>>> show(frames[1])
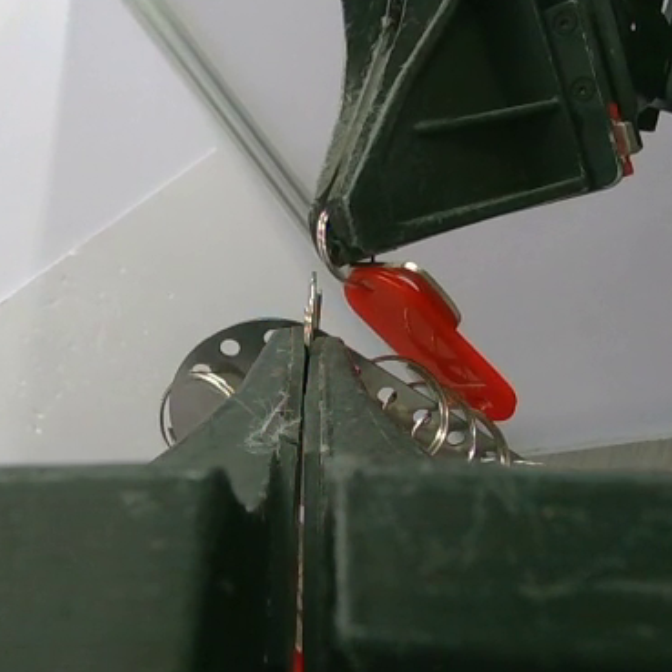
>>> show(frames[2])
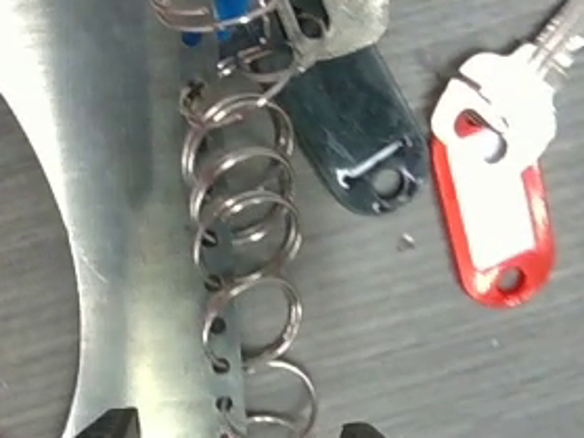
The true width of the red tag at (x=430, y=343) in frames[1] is 15 mm.
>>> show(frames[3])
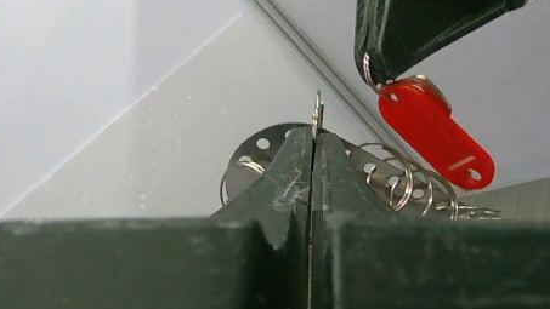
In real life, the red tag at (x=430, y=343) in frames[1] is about 46 mm long.
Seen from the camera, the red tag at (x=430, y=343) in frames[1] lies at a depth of 152 mm.
